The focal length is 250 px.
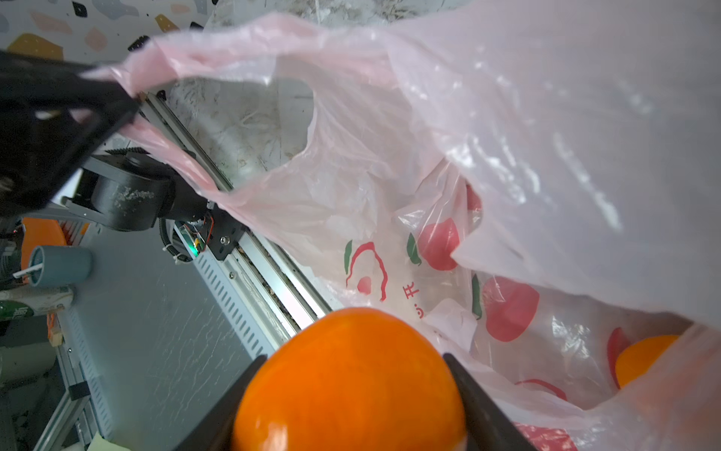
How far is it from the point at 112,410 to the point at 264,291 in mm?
421

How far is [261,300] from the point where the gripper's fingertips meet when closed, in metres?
0.295

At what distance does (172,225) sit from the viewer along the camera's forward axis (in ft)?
1.451

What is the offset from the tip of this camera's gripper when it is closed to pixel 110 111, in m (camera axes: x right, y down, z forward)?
(-0.108, -0.097, 0.018)

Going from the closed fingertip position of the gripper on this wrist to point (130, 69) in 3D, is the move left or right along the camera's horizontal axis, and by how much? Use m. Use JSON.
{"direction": "left", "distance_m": 0.093}

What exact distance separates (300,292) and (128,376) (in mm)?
409

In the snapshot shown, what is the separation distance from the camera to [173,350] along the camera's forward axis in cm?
41.7

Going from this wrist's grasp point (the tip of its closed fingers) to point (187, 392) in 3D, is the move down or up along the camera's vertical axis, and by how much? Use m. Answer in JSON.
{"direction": "down", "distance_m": 0.197}

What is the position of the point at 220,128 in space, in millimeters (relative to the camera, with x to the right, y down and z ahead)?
(-231, -152, 433)

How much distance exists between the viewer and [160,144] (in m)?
0.141

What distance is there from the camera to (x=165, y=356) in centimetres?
42.4

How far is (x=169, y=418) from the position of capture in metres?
0.403

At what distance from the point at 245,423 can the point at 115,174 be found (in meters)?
0.344

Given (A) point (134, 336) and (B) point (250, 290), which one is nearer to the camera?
(B) point (250, 290)

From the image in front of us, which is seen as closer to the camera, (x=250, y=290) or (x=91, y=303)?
(x=250, y=290)

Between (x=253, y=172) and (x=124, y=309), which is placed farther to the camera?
(x=124, y=309)

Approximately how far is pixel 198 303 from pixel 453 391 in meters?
0.442

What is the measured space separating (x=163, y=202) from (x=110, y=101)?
0.921ft

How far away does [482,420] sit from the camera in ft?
0.210

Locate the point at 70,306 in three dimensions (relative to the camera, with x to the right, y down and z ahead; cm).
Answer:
(-65.2, 17.9, 57.6)

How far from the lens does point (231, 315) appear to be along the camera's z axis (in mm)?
373

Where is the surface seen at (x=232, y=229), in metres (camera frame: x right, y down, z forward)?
(-0.185, 0.009, 0.381)

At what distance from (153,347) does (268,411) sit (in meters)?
0.526

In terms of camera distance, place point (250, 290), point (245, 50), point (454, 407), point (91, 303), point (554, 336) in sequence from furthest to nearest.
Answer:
point (91, 303) → point (250, 290) → point (554, 336) → point (245, 50) → point (454, 407)

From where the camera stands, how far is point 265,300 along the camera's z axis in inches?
13.94

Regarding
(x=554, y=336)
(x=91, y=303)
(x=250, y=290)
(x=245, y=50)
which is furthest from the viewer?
(x=91, y=303)

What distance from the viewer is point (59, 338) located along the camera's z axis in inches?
22.71
